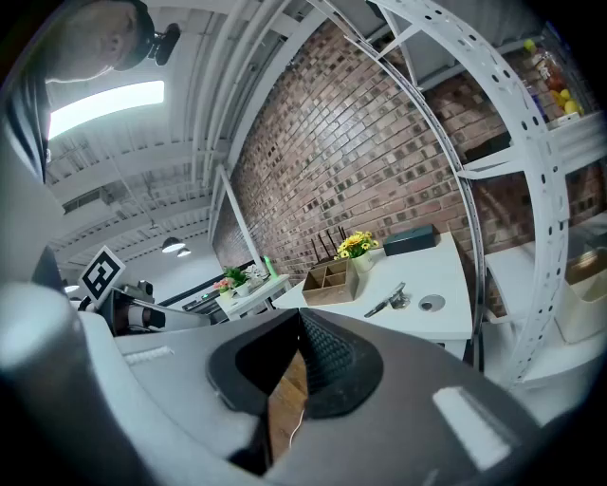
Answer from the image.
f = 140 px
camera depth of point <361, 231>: 0.87 meters
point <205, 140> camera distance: 1.49 meters
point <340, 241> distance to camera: 1.01 meters
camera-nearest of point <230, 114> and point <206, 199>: Point <230, 114>
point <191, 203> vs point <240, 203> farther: Point <191, 203>
